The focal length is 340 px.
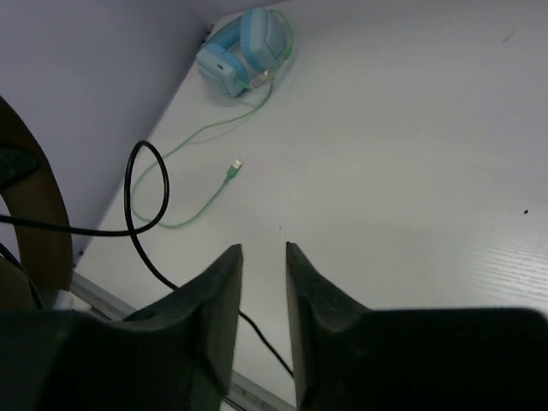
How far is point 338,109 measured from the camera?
20.23 inches

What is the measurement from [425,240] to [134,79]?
719 mm

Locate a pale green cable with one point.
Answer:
[205,205]

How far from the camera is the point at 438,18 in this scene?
0.496 m

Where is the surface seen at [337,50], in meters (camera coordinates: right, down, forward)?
(0.106, -0.268, 0.574)

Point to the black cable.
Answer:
(128, 184)

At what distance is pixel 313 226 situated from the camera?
0.443 m

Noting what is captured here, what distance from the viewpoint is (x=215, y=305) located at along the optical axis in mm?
87

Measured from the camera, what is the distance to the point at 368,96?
49.6 centimetres

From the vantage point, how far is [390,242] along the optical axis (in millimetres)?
384

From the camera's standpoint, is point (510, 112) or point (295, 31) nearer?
point (510, 112)

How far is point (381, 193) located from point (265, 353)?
0.780ft

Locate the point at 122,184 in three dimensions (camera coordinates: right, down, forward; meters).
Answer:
(-0.333, -0.051, 0.734)

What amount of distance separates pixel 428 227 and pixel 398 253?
0.044 metres

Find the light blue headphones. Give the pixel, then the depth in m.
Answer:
(244,47), 0.577 m

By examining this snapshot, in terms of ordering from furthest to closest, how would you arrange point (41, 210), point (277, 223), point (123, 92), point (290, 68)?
1. point (123, 92)
2. point (290, 68)
3. point (277, 223)
4. point (41, 210)

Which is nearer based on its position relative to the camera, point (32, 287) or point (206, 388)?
point (206, 388)

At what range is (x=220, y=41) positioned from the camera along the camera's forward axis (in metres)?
0.709

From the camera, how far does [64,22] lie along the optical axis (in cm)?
64.9

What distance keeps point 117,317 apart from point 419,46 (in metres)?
0.628
